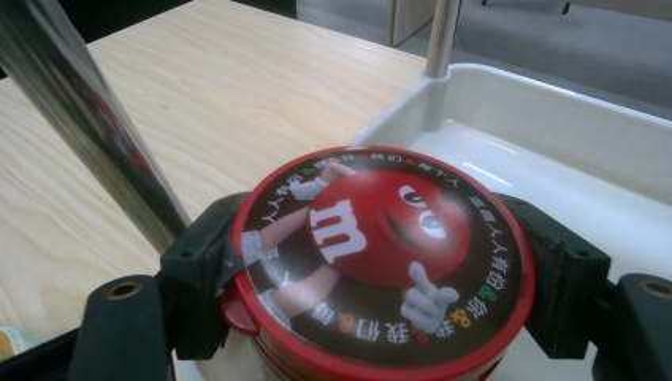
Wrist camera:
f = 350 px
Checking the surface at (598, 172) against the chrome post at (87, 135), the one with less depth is the chrome post at (87, 135).
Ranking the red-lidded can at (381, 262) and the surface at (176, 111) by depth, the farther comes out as the surface at (176, 111).
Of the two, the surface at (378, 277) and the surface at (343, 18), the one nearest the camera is the surface at (378, 277).
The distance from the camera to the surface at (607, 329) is 65mm.
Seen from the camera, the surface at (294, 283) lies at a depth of 68mm.
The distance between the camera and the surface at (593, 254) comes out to 67mm.
